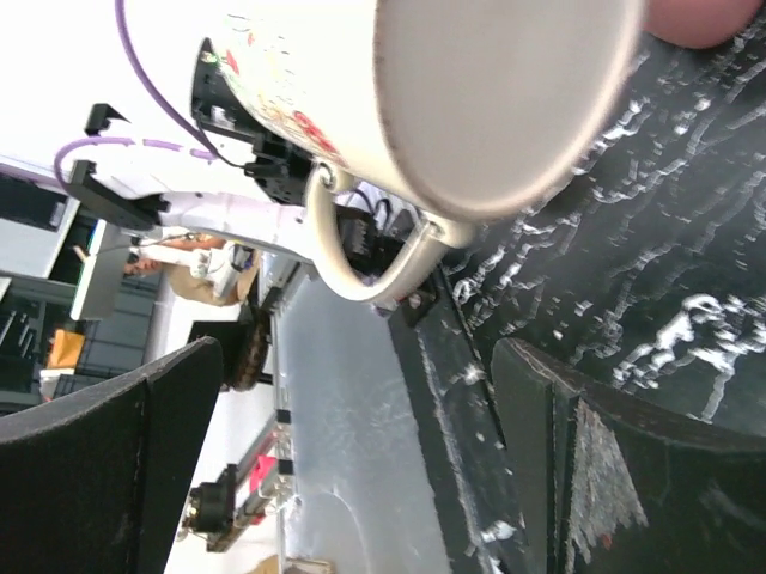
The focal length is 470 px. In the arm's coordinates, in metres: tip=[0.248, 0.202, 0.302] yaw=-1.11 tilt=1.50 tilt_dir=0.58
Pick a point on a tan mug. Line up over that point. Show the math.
Tan mug: at (463, 107)
Spot straight below the gripper: (762, 449)
Offset right in the image: about 0.067 m (measured in the arm's xy plane; from this camera angle, the point appears left of the landing spot)
Offset up in the image: about 0.035 m
Image right, in the arm's axes = (cos(yaw), sin(yaw)) = (cos(-1.11), sin(-1.11)) = (0.445, -0.896)
Image up, in the arm's axes = (-sin(yaw), cos(yaw)) = (0.896, 0.445)
Move = offset right * image right + offset up * image up = 0.067 * (0.445, -0.896) + 0.035 * (0.896, 0.445) = (0.061, -0.044) m
Target = tip + move = (0.248, 0.202) + (0.061, -0.044) = (0.309, 0.158) m
Length of the move = sqrt(0.061^2 + (-0.044)^2) = 0.075 m
Lined up before the move (within 0.02 m)? 0.075 >= 0.02, so no
